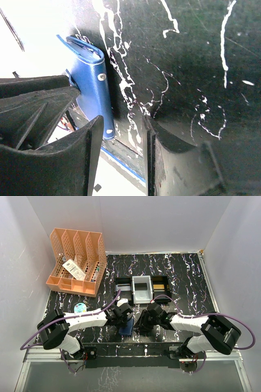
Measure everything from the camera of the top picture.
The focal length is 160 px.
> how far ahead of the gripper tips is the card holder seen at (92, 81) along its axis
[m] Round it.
0.02 metres
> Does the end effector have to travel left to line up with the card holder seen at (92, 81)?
Yep
